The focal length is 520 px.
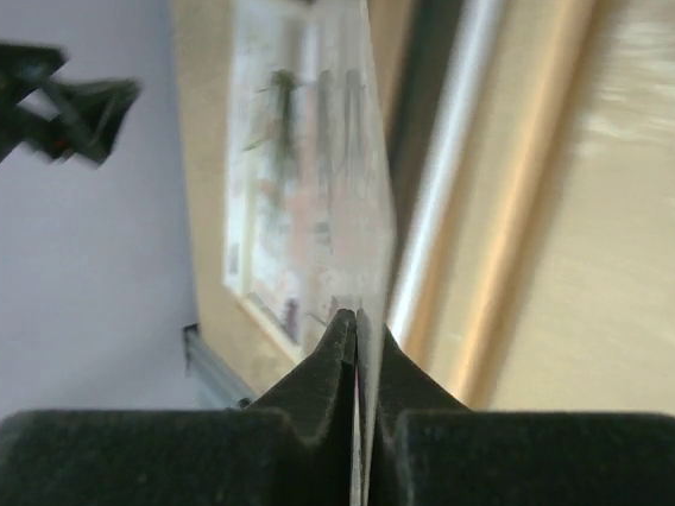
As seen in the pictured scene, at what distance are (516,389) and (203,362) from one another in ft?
1.892

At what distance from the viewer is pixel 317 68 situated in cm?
42.1

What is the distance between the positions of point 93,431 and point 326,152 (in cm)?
41.5

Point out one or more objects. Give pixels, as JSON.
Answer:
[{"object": "thin clear sheet", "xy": [354, 149]}]

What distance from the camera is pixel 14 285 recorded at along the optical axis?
661mm

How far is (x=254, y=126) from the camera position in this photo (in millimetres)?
524

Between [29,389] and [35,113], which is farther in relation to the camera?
[29,389]

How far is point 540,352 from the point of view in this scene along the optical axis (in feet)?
1.005

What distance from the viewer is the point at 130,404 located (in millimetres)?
815

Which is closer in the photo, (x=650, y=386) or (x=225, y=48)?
(x=650, y=386)

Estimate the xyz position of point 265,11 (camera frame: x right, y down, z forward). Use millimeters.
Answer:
(-64, -215, 466)

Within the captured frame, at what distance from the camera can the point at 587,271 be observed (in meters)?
0.271

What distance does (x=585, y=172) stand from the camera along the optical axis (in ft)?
0.860

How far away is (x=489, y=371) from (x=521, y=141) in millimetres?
153

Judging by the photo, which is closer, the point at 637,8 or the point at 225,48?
the point at 637,8

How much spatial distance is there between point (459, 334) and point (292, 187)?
8.65 inches

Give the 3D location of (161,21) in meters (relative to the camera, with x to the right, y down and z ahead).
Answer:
(-0.221, -0.291, 0.664)

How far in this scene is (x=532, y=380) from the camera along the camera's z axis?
0.315 m
